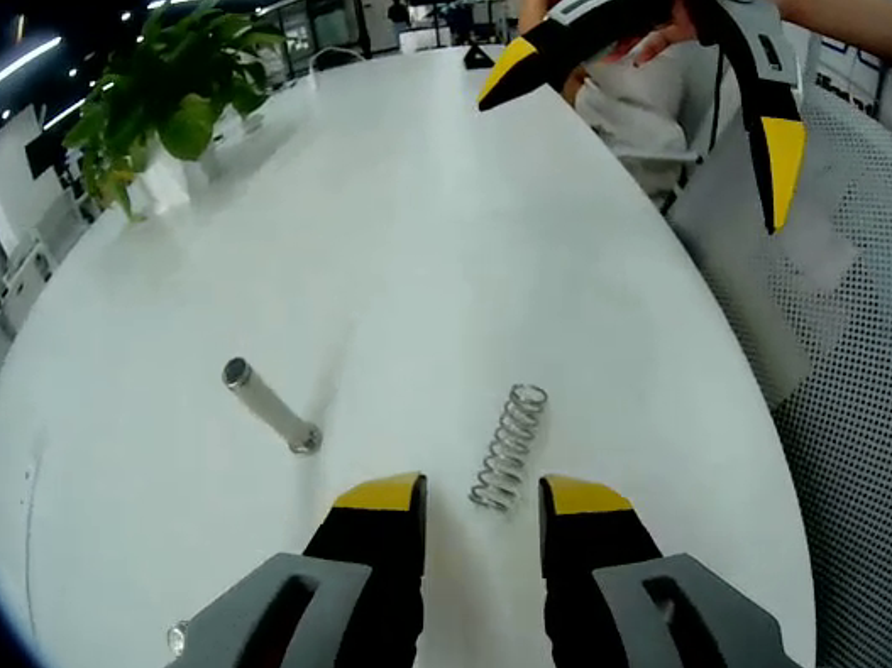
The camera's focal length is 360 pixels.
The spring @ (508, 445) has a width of 17 millimetres.
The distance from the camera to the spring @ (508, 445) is 135 millimetres.
